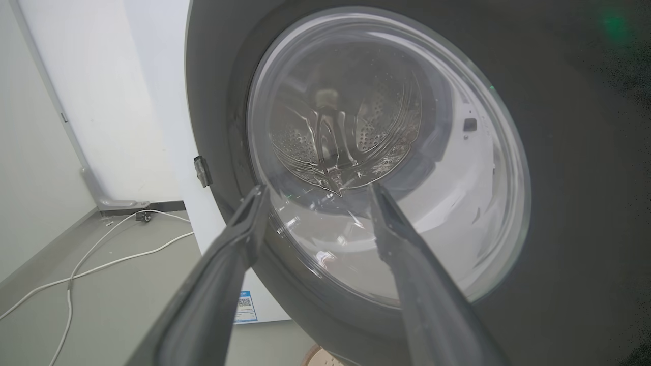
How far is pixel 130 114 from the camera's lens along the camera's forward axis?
0.924m

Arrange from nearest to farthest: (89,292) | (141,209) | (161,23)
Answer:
(161,23) → (89,292) → (141,209)

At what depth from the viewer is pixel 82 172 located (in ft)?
3.270

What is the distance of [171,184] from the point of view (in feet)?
3.456

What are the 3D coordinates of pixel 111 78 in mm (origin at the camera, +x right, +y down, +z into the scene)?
(-758, -349, 865)

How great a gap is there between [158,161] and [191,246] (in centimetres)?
38.9

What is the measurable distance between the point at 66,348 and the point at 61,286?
0.893 ft

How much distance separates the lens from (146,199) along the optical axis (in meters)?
1.086

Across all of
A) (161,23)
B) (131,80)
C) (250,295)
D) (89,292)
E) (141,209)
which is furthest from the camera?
(141,209)

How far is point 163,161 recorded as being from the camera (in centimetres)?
101.0

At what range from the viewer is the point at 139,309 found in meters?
0.683

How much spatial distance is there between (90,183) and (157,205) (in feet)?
0.902

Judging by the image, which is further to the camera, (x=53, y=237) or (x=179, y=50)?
(x=53, y=237)

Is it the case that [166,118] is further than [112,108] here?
No

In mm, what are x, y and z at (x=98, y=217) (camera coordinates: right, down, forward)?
(-990, 186, 1073)

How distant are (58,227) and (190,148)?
0.948 meters

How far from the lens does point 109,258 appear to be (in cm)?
87.3

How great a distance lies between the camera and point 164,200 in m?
1.093

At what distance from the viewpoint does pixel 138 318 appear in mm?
658

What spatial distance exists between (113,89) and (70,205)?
0.494 m

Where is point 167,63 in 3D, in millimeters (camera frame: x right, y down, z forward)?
(-214, -154, 337)

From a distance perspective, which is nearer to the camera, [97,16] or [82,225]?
[97,16]

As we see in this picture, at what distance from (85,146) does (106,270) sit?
0.510 m
